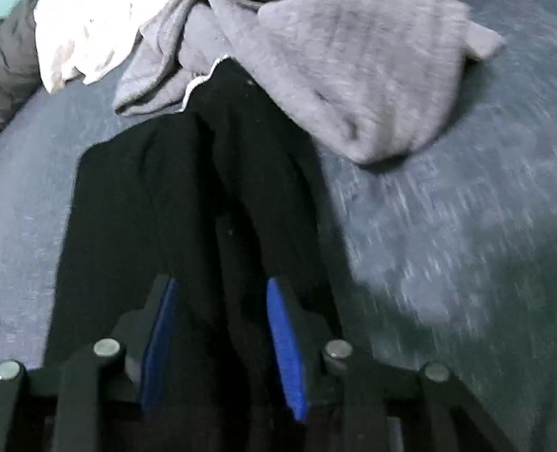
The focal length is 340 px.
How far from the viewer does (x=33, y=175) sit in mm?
425

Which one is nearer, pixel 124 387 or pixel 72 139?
pixel 124 387

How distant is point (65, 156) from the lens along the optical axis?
1.267ft

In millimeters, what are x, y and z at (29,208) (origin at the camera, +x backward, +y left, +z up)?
(-393, 365, 20)

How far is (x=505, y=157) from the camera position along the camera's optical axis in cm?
15.4

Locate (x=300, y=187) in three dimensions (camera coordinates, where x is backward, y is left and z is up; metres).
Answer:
(-0.191, -0.013, 0.022)

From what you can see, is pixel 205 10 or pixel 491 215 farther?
pixel 205 10

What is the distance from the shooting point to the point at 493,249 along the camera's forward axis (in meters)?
0.148

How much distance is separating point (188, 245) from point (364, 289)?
9.8cm

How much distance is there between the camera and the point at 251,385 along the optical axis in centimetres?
14.9

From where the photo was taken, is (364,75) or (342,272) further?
(342,272)

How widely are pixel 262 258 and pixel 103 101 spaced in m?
0.360

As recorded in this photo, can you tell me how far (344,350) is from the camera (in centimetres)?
8.2

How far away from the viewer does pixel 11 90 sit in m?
0.547

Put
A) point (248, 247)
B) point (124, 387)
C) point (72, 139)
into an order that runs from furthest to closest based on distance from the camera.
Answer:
point (72, 139) > point (248, 247) > point (124, 387)

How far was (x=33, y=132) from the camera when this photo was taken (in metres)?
0.501

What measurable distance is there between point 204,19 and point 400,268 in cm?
26.6

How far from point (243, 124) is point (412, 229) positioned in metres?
0.123

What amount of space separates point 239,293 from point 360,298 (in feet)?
0.210

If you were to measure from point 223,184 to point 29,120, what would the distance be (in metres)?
0.637

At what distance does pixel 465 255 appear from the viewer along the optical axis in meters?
0.154

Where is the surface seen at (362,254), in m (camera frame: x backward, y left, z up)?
(-0.180, -0.047, -0.016)

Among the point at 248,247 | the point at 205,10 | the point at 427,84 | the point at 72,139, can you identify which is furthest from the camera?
the point at 72,139
